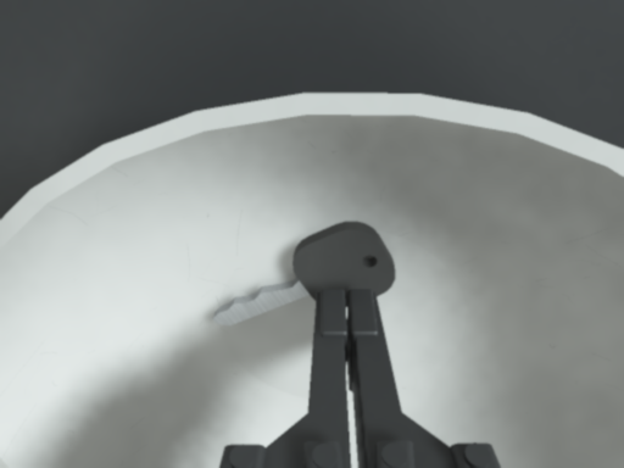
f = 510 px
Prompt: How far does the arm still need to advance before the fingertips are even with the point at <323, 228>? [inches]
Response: 0.4 inches

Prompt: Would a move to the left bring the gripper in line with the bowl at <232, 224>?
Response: yes

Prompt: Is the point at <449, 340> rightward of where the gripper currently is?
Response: yes

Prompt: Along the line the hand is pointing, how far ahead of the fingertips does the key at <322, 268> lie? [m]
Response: 0.005 metres

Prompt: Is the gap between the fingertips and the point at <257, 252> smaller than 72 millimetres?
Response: yes

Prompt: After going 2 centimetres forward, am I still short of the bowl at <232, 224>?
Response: no

